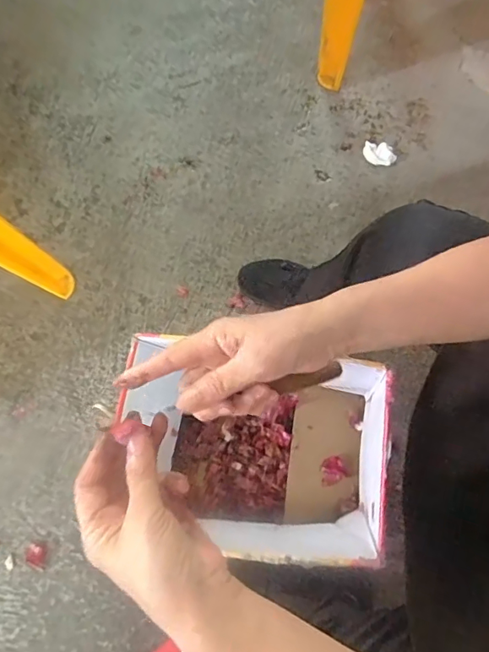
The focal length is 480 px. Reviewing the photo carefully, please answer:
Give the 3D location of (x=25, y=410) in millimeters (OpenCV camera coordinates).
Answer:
(-383, 146, 882)

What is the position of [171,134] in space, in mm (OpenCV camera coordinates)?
(-154, -407, 1004)

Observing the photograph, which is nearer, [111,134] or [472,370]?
[472,370]

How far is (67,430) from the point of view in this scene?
866mm

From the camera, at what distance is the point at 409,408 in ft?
2.684

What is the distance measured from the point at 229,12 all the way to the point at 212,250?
605mm

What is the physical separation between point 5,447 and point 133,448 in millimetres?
624

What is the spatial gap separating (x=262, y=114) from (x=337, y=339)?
802mm

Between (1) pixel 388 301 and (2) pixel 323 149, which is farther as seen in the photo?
(2) pixel 323 149

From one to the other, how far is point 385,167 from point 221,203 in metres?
0.342

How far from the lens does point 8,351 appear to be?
0.919 m

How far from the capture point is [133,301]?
3.030ft

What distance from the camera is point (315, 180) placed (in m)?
0.957

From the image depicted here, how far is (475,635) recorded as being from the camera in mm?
397

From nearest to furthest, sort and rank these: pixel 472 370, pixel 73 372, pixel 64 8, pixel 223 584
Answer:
pixel 223 584
pixel 472 370
pixel 73 372
pixel 64 8

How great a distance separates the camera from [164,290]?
0.923m

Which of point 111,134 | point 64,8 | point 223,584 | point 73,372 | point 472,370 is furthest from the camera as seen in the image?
point 64,8

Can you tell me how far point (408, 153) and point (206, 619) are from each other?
0.902 metres

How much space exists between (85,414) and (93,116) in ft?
2.083

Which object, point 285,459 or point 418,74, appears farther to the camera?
point 418,74

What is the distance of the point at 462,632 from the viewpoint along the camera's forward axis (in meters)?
0.400

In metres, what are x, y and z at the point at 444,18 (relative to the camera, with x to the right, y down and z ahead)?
(0.440, -0.677, 0.982)

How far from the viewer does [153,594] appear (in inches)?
12.03
